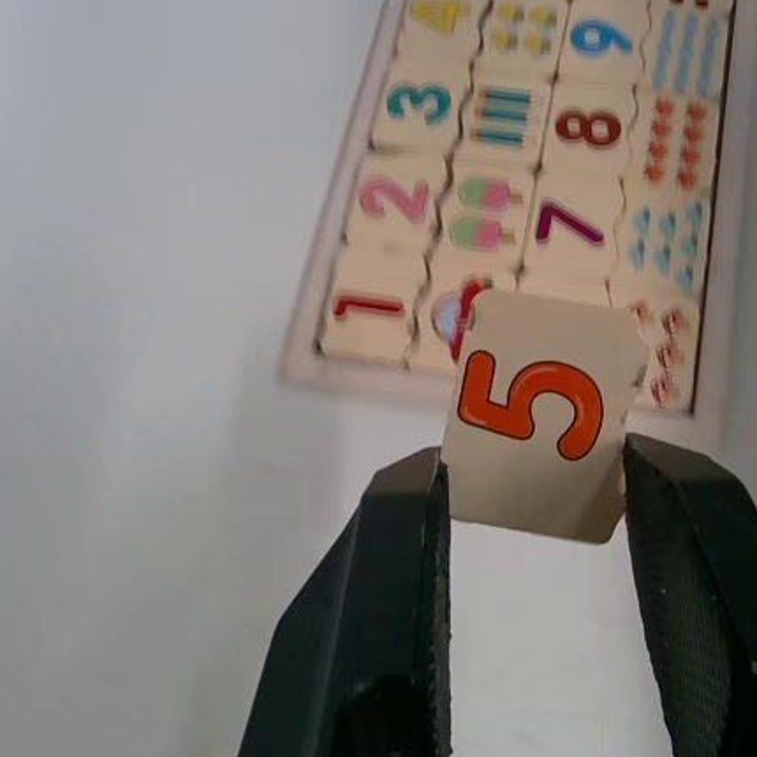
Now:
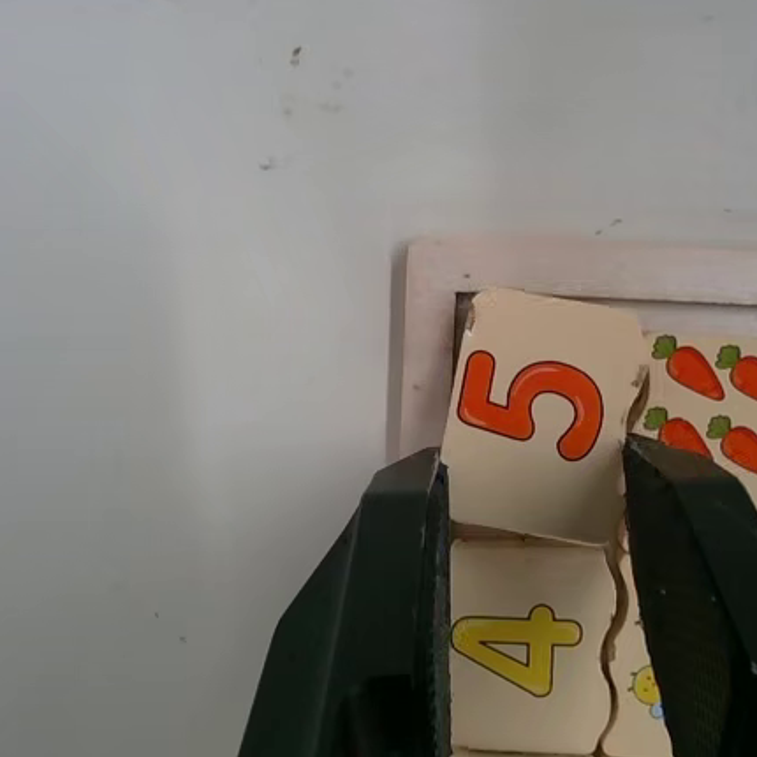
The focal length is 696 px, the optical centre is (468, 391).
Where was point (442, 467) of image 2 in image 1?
on the gripper
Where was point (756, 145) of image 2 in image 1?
out of view
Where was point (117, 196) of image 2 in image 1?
out of view
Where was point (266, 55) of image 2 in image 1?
out of view
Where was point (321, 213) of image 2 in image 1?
out of view
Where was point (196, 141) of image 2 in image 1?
out of view
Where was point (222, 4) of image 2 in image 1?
out of view
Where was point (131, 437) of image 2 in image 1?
out of view
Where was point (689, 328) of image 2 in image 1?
out of view
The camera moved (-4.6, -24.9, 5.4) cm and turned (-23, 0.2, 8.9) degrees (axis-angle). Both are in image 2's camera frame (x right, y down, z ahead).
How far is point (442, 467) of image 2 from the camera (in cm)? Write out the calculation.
Match in image 1: it moves with the camera, so can't triangulate
Estimated depth ≈ 9.7 cm
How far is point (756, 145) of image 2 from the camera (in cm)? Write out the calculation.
Match in image 1: out of view, so can't triangulate
Estimated depth ≈ 10.7 cm
